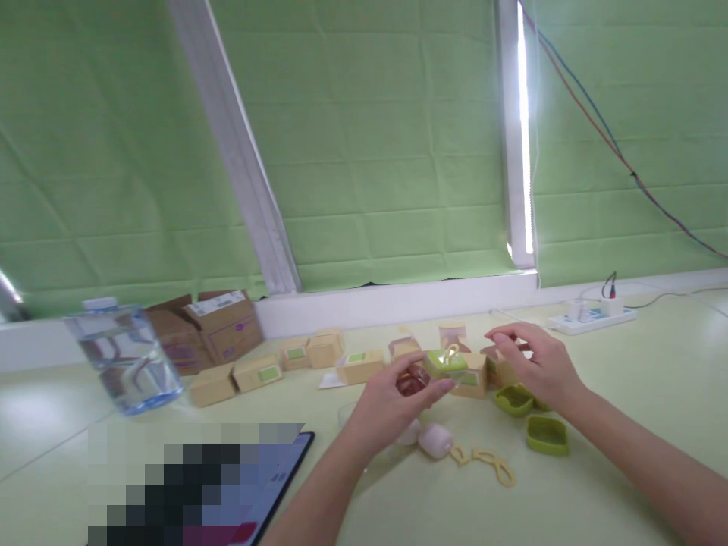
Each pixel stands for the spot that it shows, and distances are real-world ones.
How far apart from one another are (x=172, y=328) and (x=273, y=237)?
0.369m

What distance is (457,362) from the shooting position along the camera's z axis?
269 mm

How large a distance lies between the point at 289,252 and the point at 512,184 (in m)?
0.767

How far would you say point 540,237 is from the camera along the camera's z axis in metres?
0.633

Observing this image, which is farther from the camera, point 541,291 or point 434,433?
point 541,291

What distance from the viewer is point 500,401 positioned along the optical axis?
30.2 centimetres

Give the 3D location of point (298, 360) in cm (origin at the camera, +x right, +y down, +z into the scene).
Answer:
(-12.9, 24.4, 57.1)

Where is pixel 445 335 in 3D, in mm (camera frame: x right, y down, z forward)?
(148, 151, 426)

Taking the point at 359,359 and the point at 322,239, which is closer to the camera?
the point at 359,359

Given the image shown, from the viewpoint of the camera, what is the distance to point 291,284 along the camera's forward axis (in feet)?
2.812

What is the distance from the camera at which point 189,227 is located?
0.940 meters

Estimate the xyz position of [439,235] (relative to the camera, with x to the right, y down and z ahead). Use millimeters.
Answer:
(247, -164, 784)

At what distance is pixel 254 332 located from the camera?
786 mm

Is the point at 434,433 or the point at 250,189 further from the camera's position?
the point at 250,189

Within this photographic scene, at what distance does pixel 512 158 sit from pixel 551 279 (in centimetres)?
50.5

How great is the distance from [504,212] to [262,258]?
78.4cm

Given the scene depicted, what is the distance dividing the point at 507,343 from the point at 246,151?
2.869 ft

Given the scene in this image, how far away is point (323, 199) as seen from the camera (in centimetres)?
83.0

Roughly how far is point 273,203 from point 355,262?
1.051 feet

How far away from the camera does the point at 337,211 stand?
82.9 cm

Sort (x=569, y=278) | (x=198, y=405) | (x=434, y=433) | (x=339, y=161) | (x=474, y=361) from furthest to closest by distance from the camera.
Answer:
(x=339, y=161) → (x=569, y=278) → (x=198, y=405) → (x=474, y=361) → (x=434, y=433)

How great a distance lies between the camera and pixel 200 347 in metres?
0.641

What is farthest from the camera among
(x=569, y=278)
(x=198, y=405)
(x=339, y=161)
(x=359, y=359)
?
(x=339, y=161)
